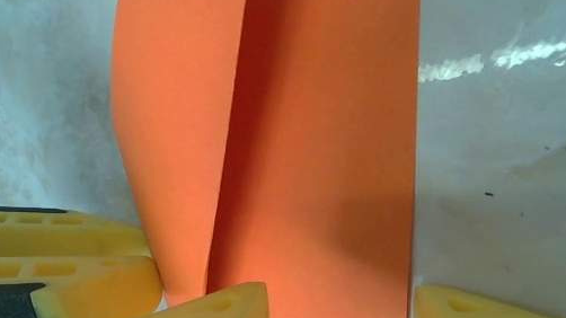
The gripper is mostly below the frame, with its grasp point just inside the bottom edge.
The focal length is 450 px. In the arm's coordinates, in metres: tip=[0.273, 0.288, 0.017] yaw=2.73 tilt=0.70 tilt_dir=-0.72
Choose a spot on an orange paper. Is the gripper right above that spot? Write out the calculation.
Orange paper: pixel (315, 209)
Spot straight below the gripper: (366, 285)
Error right in the picture ≈ -0.013 m
Error up in the picture ≈ 0.015 m
Picture right, in the arm's axes = (cos(yaw), sin(yaw)) = (cos(2.73), sin(2.73)) = (-0.916, 0.400)
Picture up, in the arm's axes = (-sin(yaw), cos(yaw)) = (-0.400, -0.916)
Move = error right × picture right + error up × picture up = -0.013 × (-0.916, 0.400) + 0.015 × (-0.400, -0.916) = (0.006, -0.019) m
Goal = tip + move = (0.273, 0.288) + (0.006, -0.019) = (0.279, 0.269) m
Length of the move = √(0.006² + (-0.019)²) = 0.01992 m
Lined up (within 0.02 m)? 0.01992 < 0.02, so yes
